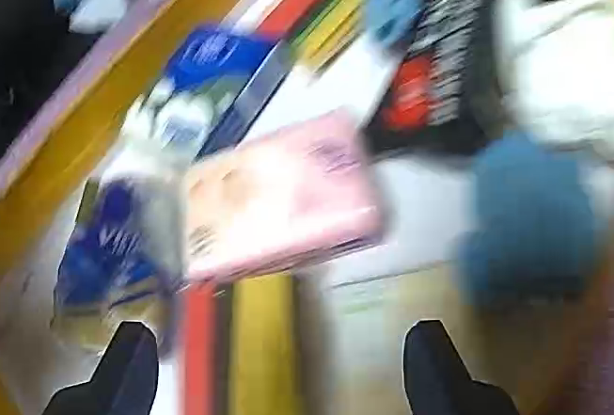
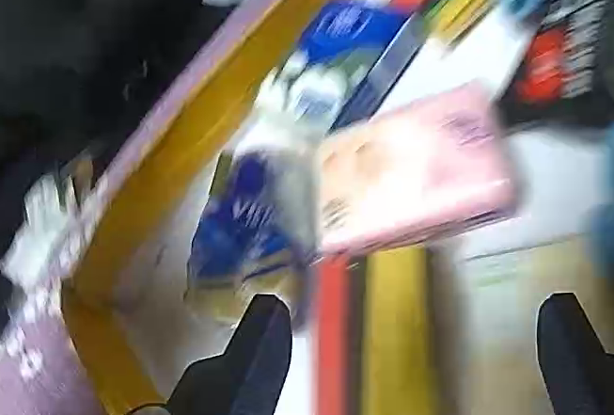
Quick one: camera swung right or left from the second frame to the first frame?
right
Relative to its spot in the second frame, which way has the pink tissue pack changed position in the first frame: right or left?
left
